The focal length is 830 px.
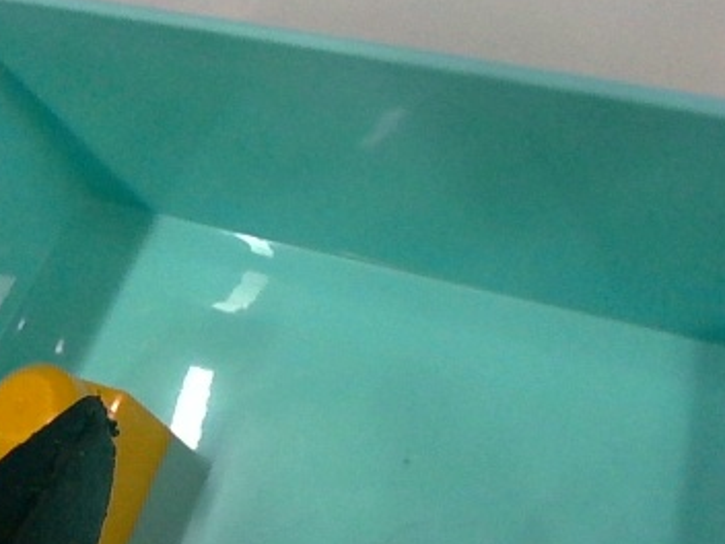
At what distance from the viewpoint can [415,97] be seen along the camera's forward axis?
0.659ft

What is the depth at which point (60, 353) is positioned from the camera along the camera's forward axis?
0.931 ft

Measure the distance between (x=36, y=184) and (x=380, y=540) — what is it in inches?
6.53

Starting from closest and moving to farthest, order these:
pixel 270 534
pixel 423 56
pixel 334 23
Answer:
1. pixel 423 56
2. pixel 270 534
3. pixel 334 23

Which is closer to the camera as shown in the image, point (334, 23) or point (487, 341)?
point (487, 341)

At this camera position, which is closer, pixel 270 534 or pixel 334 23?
pixel 270 534

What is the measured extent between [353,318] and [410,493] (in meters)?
0.060

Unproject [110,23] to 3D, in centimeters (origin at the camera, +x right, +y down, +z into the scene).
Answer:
(-6.7, -6.6, 21.6)

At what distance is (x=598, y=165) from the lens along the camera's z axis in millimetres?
199

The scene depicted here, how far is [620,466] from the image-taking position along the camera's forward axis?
24.0cm

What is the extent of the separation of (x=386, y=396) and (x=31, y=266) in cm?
13.7

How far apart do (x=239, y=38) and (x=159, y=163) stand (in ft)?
0.266

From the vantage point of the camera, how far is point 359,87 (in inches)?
8.07

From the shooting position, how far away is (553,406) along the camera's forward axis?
0.251m

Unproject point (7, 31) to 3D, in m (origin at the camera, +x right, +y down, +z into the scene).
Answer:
(-0.102, -0.069, 0.235)

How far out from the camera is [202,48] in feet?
0.698

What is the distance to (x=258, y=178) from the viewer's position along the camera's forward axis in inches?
10.20

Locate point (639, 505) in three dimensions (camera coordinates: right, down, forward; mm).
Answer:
(79, 67, 235)

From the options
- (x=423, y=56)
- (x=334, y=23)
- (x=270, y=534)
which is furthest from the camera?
(x=334, y=23)

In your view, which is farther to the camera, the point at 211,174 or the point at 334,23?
the point at 334,23

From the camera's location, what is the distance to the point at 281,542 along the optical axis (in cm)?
24.3

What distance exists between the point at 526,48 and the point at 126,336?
0.188 m

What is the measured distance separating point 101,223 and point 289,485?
0.124 m
